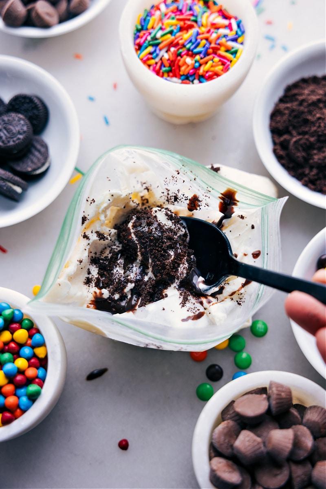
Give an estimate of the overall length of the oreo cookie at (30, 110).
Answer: roughly 29 mm
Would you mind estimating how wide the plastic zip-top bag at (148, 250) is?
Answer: roughly 141 mm
